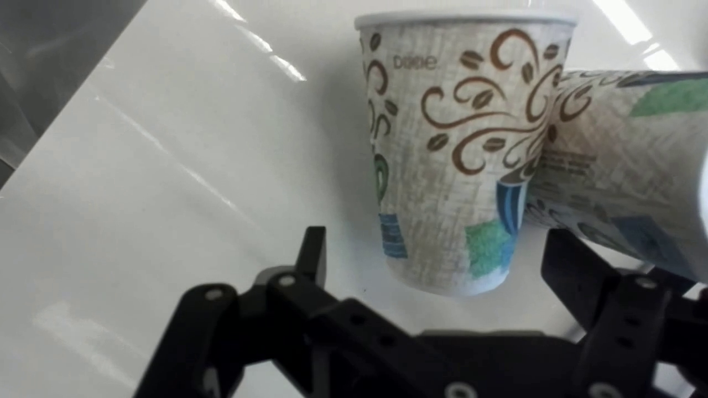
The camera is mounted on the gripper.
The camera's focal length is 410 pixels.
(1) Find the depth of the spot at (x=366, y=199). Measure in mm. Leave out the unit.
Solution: 227
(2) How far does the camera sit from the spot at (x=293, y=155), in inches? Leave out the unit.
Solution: 8.6
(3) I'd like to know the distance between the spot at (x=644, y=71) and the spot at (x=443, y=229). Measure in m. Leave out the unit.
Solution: 0.101
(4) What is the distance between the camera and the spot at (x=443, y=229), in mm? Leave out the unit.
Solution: 164
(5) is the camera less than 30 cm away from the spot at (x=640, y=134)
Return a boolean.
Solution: true
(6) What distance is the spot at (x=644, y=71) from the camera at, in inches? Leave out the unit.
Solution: 6.3
